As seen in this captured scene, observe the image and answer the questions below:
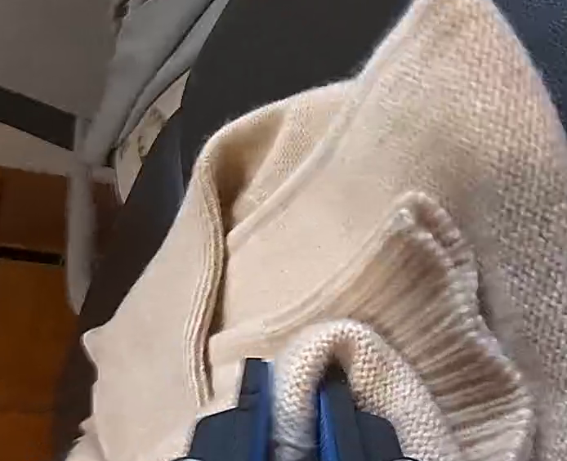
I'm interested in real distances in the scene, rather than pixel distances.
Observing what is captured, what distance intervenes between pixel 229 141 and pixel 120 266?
304 millimetres

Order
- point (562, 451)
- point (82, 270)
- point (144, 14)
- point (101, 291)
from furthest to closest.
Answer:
1. point (82, 270)
2. point (144, 14)
3. point (101, 291)
4. point (562, 451)

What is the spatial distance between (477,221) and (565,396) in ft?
0.146

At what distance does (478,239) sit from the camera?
0.356 feet

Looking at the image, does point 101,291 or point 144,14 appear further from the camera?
point 144,14

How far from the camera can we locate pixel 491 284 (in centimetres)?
10.6

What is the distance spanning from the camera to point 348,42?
19.7cm

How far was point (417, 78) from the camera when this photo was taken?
12.0 centimetres

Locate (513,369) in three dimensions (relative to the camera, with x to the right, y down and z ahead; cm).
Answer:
(5.0, 3.0, 9.9)

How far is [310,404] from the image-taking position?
10.8 centimetres

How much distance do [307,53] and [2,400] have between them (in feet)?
4.113

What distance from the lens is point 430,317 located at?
0.358 feet

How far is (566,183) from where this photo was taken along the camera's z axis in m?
0.097

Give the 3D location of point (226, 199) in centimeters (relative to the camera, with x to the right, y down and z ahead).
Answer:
(-2.4, -1.3, 21.6)

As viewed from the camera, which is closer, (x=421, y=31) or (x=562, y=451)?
(x=562, y=451)

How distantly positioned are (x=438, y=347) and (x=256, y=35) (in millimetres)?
221

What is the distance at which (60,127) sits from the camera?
1.141 metres

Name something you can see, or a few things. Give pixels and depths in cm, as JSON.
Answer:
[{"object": "sweater", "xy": [450, 190], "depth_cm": 11.3}]
